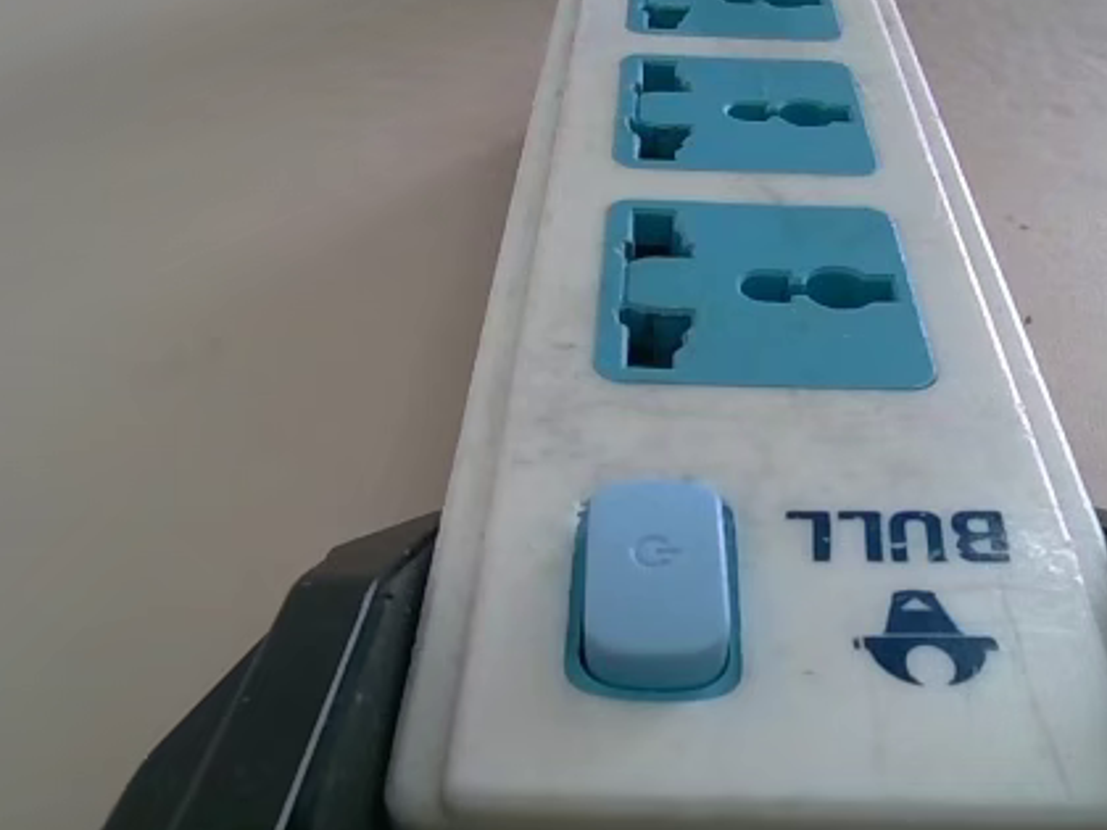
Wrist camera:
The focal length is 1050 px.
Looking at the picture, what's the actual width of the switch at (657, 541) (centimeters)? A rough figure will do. 1 centimeter
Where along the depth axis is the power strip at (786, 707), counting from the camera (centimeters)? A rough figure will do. 7 centimeters
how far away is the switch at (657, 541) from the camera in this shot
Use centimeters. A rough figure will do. 8 centimeters
